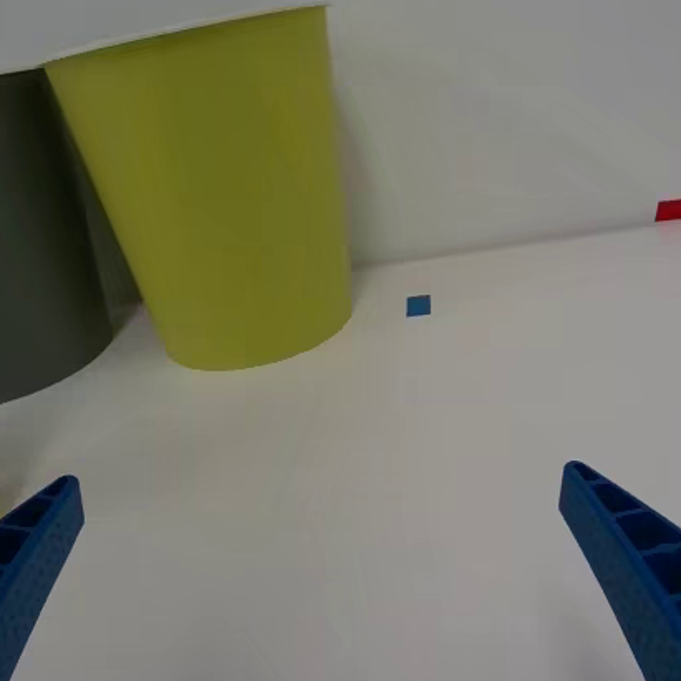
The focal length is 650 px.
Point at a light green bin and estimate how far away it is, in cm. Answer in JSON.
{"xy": [227, 193], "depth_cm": 41.5}
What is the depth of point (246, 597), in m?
0.27
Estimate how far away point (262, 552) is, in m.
0.30
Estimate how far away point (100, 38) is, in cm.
55.3
